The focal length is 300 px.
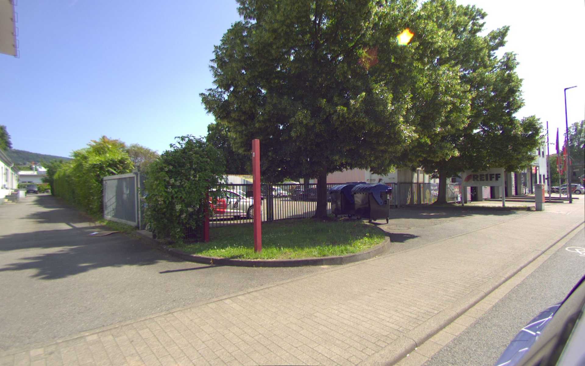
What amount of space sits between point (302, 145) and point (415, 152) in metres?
4.34

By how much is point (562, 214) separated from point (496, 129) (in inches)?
196

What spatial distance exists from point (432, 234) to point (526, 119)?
1219 cm

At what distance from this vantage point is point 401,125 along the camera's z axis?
6.83 metres

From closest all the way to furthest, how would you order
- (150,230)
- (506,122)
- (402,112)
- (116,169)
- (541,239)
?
(150,230) → (402,112) → (541,239) → (116,169) → (506,122)

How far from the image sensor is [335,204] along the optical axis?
13058 mm

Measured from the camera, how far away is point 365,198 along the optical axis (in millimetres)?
11270

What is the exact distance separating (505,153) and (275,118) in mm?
13888

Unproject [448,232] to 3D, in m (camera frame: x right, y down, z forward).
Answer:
(4.58, 1.46, 8.65)

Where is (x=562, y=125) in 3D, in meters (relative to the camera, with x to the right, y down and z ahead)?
(26.26, -4.95, 29.03)

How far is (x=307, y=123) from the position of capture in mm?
7888

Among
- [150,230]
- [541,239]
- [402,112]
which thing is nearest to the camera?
[150,230]

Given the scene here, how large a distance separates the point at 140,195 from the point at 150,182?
0.50 metres

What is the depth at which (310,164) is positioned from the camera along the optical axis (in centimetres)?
869

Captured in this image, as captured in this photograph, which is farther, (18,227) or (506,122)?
(506,122)

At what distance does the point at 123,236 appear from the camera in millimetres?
8036

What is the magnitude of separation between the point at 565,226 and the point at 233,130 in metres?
11.5

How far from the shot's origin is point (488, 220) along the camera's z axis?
11.5 meters

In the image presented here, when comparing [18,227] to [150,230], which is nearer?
[150,230]

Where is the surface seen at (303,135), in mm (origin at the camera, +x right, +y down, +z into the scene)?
(398, -1100, 7851)

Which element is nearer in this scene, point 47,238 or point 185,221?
point 185,221

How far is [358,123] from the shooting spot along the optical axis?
24.1 feet

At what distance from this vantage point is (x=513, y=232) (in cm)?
887
